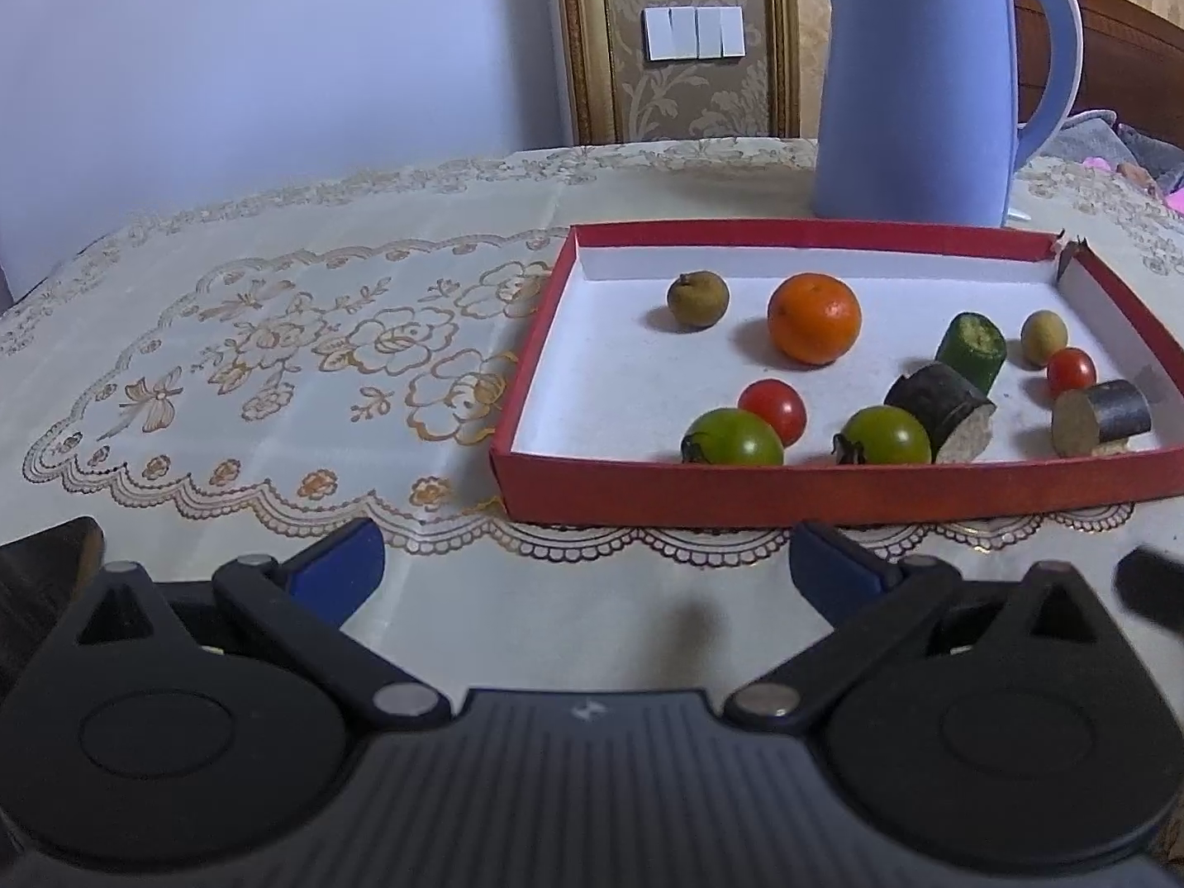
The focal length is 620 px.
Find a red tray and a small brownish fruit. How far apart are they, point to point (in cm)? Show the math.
Red tray: pixel (815, 496), depth ≈ 18.2 cm
Small brownish fruit: pixel (697, 300), depth ≈ 28.7 cm
Gap in the image plane ≈ 7.6 cm
Depth gap = 28.7 - 18.2 = 10.5 cm
Distance = √(gap in the image plane² + depth gap²) = √(7.6² + 10.5²) = 13.0 cm
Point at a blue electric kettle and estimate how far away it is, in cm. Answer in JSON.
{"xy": [923, 71], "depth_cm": 31.1}
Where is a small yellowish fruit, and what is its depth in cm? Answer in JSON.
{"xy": [1044, 337], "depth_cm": 23.9}
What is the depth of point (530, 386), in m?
0.240
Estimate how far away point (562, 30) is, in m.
0.861
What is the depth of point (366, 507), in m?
0.222
